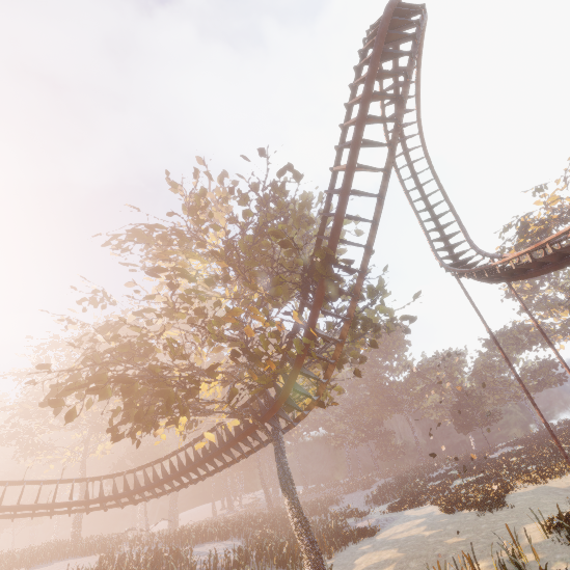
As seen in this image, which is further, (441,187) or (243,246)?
(441,187)

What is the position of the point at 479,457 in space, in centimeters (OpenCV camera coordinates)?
(2672, 2363, 4408)

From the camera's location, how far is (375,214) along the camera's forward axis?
11.9 metres

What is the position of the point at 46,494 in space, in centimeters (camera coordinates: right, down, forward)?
(-3711, 3271, 5395)

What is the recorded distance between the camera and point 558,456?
2717cm

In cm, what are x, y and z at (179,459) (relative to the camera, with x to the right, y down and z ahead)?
(-639, 1060, 2057)

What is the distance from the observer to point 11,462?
58.4m

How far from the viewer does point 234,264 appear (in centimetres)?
1420

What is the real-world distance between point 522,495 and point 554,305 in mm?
44868

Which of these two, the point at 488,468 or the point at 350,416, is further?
the point at 350,416

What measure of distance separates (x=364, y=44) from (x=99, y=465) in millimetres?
76126

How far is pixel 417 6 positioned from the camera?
13250 mm

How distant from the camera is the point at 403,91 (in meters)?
11.9

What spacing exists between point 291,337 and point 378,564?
13.2m

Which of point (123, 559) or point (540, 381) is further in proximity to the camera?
point (540, 381)

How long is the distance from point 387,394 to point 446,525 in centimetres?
4598

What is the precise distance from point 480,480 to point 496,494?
9751mm

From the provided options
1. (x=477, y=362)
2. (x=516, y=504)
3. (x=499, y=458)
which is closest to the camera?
(x=516, y=504)

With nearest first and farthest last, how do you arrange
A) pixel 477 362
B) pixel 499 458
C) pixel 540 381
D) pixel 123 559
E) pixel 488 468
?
pixel 123 559 → pixel 488 468 → pixel 499 458 → pixel 540 381 → pixel 477 362

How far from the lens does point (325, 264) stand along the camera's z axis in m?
11.2

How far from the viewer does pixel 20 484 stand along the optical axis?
21836mm

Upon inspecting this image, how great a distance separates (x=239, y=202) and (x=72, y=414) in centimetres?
1027

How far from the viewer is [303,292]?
12.7 m
